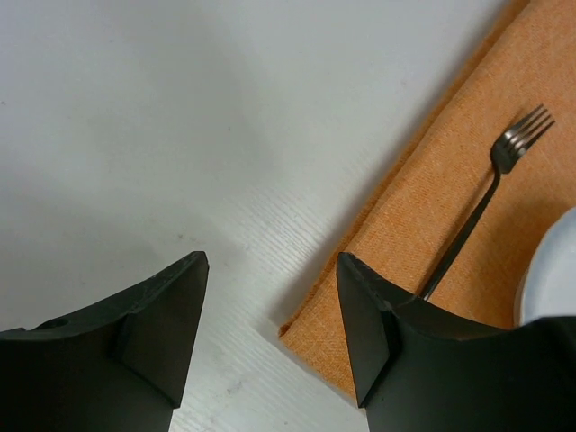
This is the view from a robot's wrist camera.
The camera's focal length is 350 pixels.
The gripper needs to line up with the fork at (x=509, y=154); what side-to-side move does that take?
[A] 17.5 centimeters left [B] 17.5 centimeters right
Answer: [B] 17.5 centimeters right
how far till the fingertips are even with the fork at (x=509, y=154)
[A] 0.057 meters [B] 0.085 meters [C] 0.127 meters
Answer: [C] 0.127 meters
